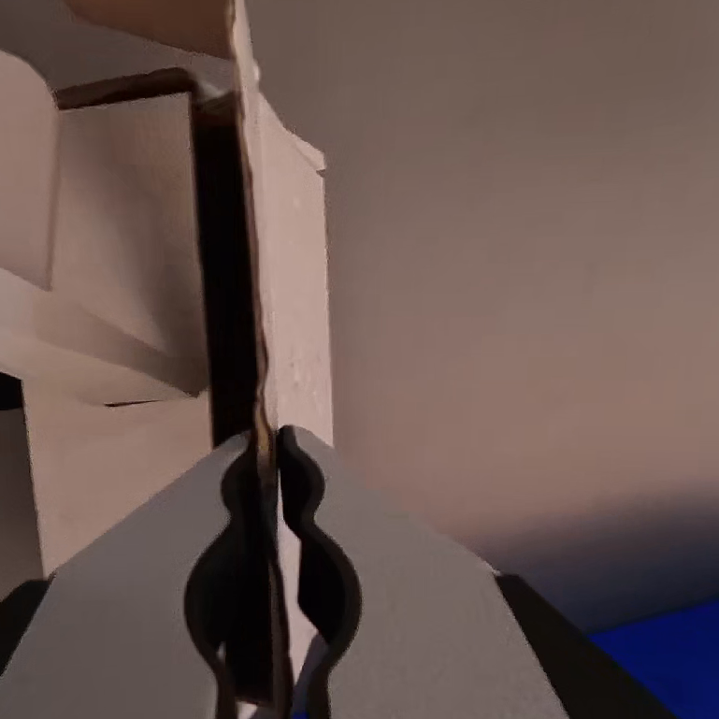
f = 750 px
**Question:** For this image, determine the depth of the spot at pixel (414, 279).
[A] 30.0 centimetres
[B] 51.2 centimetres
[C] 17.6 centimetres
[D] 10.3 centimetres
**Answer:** A

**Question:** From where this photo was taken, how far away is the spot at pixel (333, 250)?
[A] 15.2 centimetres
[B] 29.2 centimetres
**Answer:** B

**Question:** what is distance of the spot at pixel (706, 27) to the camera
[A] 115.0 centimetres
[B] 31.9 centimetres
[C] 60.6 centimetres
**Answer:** B

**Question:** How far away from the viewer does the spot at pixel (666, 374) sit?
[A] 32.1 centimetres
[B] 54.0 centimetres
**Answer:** A

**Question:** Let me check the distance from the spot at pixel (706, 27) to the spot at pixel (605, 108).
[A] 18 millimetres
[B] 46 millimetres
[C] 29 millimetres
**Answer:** B

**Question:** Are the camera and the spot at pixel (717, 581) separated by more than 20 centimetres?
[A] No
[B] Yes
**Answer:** B

